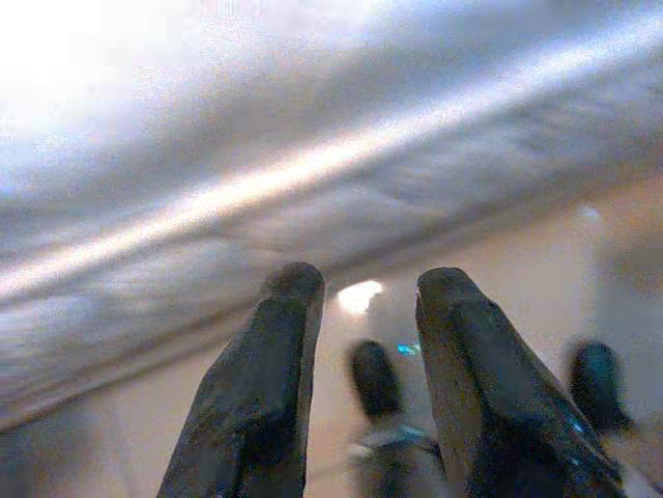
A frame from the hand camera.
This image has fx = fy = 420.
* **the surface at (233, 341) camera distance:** 7.2 centimetres
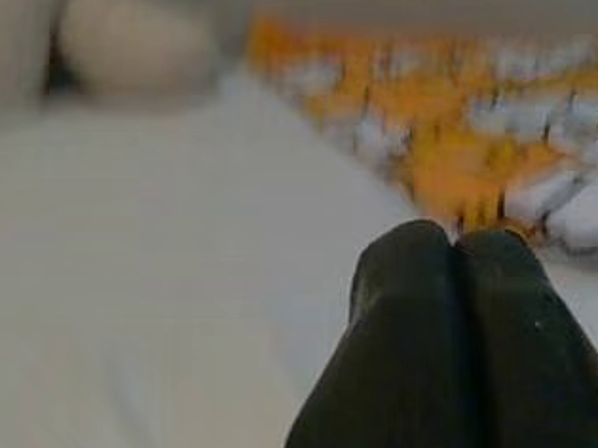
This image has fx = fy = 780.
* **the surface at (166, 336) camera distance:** 49.8 centimetres
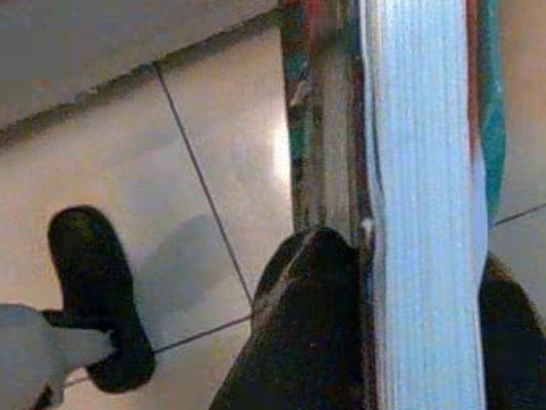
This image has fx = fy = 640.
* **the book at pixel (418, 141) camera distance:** 6.5 centimetres
